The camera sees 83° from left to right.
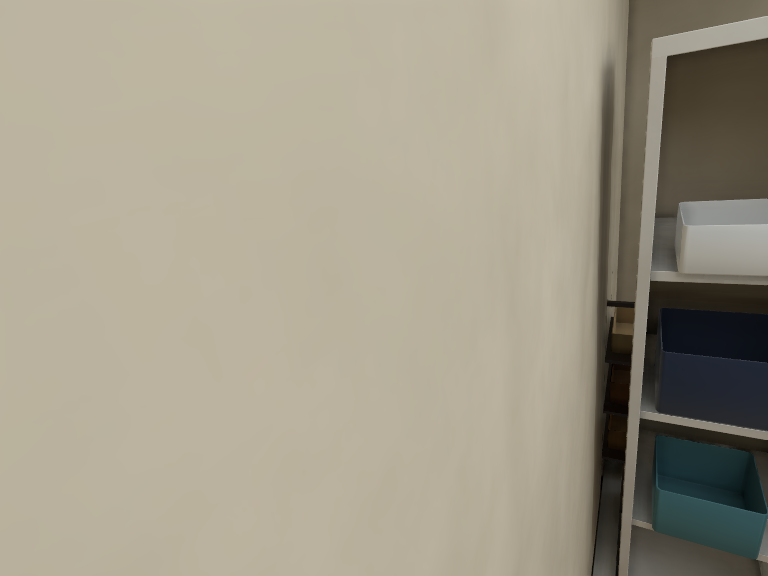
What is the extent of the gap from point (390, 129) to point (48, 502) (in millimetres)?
164

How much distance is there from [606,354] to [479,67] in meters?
1.941

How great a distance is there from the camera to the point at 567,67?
589 millimetres

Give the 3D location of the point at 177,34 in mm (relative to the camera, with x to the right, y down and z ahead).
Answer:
(-48, -58, 100)

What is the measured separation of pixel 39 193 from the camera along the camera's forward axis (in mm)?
78

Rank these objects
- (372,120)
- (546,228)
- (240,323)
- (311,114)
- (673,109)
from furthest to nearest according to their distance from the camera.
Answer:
(673,109) → (546,228) → (372,120) → (311,114) → (240,323)

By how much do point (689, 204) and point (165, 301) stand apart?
146.0 cm

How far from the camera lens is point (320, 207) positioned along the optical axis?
0.484ft

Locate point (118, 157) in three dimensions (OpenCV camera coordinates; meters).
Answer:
(-0.055, -0.027, 0.090)

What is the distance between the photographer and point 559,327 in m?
0.652

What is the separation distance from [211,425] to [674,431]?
2.194 meters

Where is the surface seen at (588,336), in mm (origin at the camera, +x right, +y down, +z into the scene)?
(522, 124, 1104)

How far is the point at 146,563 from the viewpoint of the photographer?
0.327 feet

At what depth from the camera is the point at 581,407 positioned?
1.038 meters

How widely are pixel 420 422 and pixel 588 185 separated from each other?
2.771 feet

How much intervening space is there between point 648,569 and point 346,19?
92.14 inches

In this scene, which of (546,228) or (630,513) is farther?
(630,513)

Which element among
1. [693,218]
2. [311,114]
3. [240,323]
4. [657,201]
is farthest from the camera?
[657,201]

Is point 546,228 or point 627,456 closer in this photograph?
point 546,228

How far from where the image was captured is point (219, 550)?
11.8cm

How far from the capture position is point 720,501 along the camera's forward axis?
1.523 meters

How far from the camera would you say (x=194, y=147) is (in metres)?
0.105
